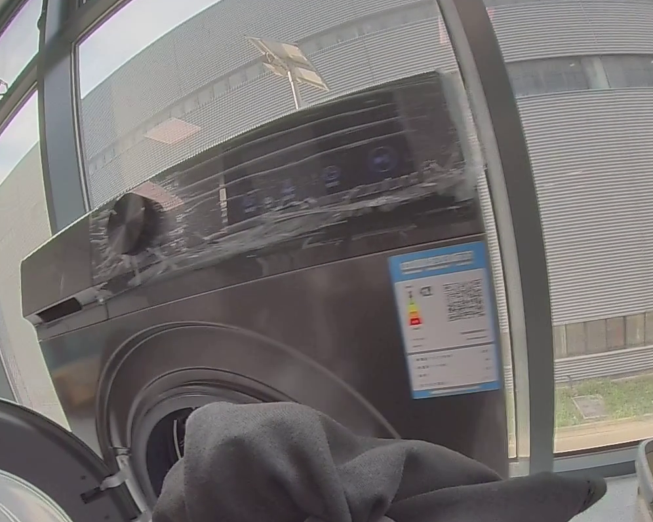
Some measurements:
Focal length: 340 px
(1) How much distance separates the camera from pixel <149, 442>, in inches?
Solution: 14.1
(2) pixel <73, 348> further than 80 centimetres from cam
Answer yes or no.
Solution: no
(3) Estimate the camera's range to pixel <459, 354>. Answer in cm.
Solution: 22.9
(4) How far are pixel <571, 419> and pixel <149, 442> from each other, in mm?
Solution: 971
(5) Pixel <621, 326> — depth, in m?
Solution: 0.663
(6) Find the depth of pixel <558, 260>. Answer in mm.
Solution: 704
